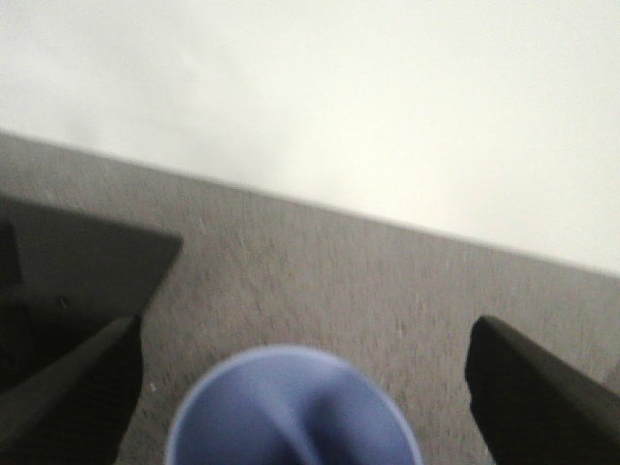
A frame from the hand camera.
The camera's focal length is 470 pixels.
[request] Distance between the point at 545,415 and the cup at 292,418 please
(Unit: cm) No need to be exact.
[reply] 15 centimeters.
[request] Which sits in front relative to the camera, the cup at 292,418 or the point at 496,285?
[reply] The cup at 292,418.
[request] distance from camera to the point at 545,415? (Unit: cm) No need to be exact.
[reply] 8 centimeters.
[request] I want to know how far the point at 343,54 is from the point at 185,304. (Unit: cm) No need to be exact.
[reply] 24 centimeters.
